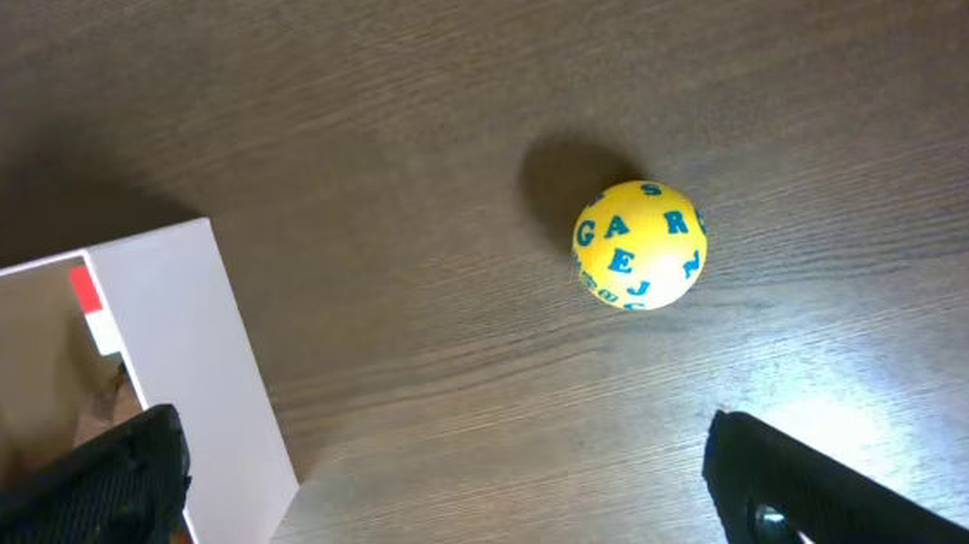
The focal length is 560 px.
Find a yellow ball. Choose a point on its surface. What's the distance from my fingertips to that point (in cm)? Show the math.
Where the fingertips would meet: at (451, 437), depth ≈ 9.5 cm
Yellow ball: at (639, 233), depth ≈ 26.1 cm
Forward = object depth − fingertip depth = 26.1 − 9.5 = 16.6 cm
Right of the fingertips ≈ 8.7 cm
Down from the fingertips ≈ -3.4 cm
Distance = √(forward² + right² + down²) = √(16.6² + 8.7² + (-3.4)²) = 19.0 cm
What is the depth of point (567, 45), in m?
0.309
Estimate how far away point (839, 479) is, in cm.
6.8
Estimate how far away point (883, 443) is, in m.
0.331
